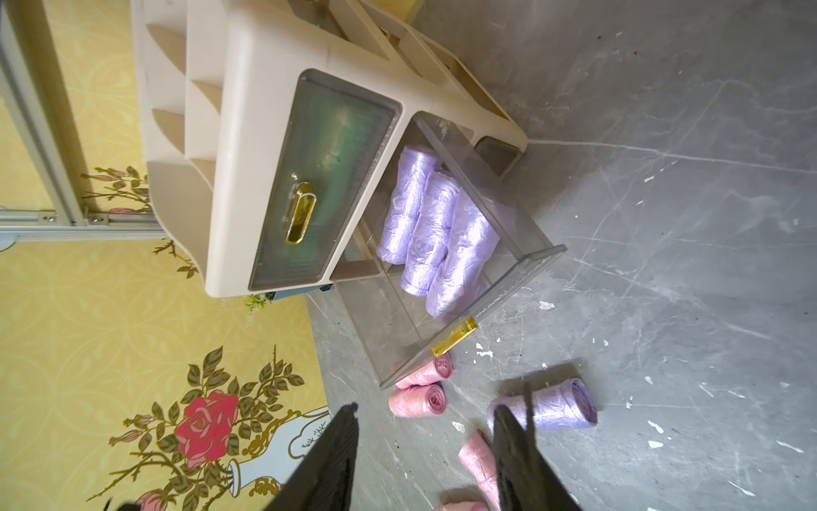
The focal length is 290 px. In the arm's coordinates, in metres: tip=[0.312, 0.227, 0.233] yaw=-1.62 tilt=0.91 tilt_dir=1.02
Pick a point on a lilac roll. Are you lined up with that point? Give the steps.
Lilac roll: at (432, 231)
Where the gripper would land if lowered straight down: (617, 308)
Offset right in the image ≈ -0.100 m
Offset up in the image ≈ 0.060 m
Image right, in the arm's axes = (cos(yaw), sin(yaw)) = (cos(-1.62), sin(-1.62)) = (-0.049, -0.999)
Image up, in the arm's axes = (-sin(yaw), cos(yaw)) = (0.999, -0.049)
Move = offset right × image right + offset up × image up = -0.100 × (-0.049, -0.999) + 0.060 × (0.999, -0.049) = (0.065, 0.097) m
New position = tip + move = (0.312, 0.227) + (0.065, 0.097) = (0.377, 0.324) m
Length of the move = √(0.065² + 0.097²) = 0.117 m
Lined up (within 0.02 m)? 0.117 ≥ 0.02, so no
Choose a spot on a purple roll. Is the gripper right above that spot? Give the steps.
Purple roll: at (418, 162)
Where the gripper would land if lowered straight down: (617, 308)
Offset right in the image ≈ -0.110 m
Offset up in the image ≈ 0.113 m
Image right, in the arm's axes = (cos(yaw), sin(yaw)) = (cos(-1.62), sin(-1.62)) = (-0.049, -0.999)
Image up, in the arm's axes = (-sin(yaw), cos(yaw)) = (0.999, -0.049)
Move = offset right × image right + offset up × image up = -0.110 × (-0.049, -0.999) + 0.113 × (0.999, -0.049) = (0.118, 0.104) m
New position = tip + move = (0.312, 0.227) + (0.118, 0.104) = (0.430, 0.331) m
Length of the move = √(0.118² + 0.104²) = 0.157 m
Lined up (within 0.02 m)? 0.157 ≥ 0.02, so no
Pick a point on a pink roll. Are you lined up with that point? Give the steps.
Pink roll: at (418, 401)
Where the gripper would land if lowered straight down: (617, 308)
Offset right in the image ≈ -0.213 m
Offset up in the image ≈ -0.155 m
Image right, in the arm's axes = (cos(yaw), sin(yaw)) = (cos(-1.62), sin(-1.62)) = (-0.049, -0.999)
Image up, in the arm's axes = (-sin(yaw), cos(yaw)) = (0.999, -0.049)
Move = offset right × image right + offset up × image up = -0.213 × (-0.049, -0.999) + (-0.155) × (0.999, -0.049) = (-0.144, 0.220) m
New position = tip + move = (0.312, 0.227) + (-0.144, 0.220) = (0.168, 0.447) m
Length of the move = √((-0.144)² + 0.220²) = 0.263 m
Lined up (within 0.02 m)? 0.263 ≥ 0.02, so no
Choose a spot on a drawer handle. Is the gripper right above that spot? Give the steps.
Drawer handle: at (304, 199)
Where the gripper would land if lowered straight down: (617, 308)
Offset right in the image ≈ -0.136 m
Offset up in the image ≈ 0.080 m
Image right, in the arm's axes = (cos(yaw), sin(yaw)) = (cos(-1.62), sin(-1.62)) = (-0.049, -0.999)
Image up, in the arm's axes = (-sin(yaw), cos(yaw)) = (0.999, -0.049)
Move = offset right × image right + offset up × image up = -0.136 × (-0.049, -0.999) + 0.080 × (0.999, -0.049) = (0.087, 0.132) m
New position = tip + move = (0.312, 0.227) + (0.087, 0.132) = (0.399, 0.359) m
Length of the move = √(0.087² + 0.132²) = 0.158 m
Lined up (within 0.02 m)? 0.158 ≥ 0.02, so no
